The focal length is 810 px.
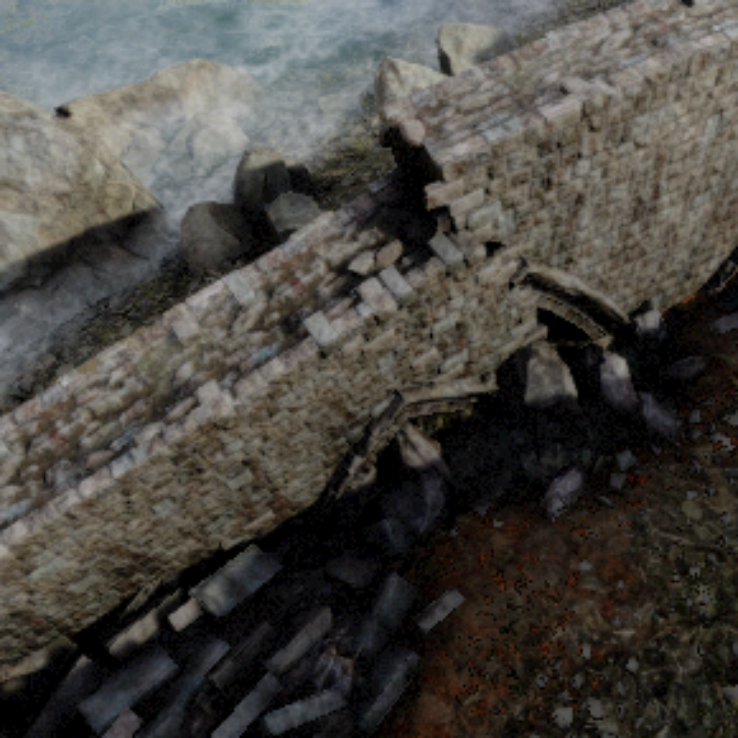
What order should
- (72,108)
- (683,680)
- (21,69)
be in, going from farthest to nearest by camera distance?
(21,69) → (72,108) → (683,680)

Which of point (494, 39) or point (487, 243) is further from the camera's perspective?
point (494, 39)

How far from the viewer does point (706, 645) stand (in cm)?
613

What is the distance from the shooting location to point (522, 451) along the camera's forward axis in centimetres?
733

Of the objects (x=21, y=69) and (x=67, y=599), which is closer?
(x=67, y=599)

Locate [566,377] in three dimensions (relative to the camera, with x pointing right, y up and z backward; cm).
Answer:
(178, -11, -724)

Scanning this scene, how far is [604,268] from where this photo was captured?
720cm

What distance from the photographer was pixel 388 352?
6276mm

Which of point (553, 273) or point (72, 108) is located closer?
point (553, 273)

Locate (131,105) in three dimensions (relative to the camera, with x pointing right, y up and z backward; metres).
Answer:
(-3.63, 3.98, -13.24)

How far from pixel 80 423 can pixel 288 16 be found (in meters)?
13.9

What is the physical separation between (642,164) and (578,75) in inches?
37.0

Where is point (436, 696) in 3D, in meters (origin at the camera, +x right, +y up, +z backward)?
(0.54, -2.61, -6.20)

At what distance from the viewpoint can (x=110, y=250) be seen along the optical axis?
1128 cm

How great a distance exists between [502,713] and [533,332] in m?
3.33

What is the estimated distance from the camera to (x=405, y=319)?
6.08 m

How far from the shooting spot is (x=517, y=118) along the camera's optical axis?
18.7ft

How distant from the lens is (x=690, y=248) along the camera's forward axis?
7.70 metres

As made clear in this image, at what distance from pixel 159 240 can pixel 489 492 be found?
6497 millimetres

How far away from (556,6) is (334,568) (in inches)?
452

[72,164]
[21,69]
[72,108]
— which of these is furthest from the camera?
[21,69]

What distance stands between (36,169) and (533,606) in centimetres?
824

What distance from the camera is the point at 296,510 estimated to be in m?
7.24
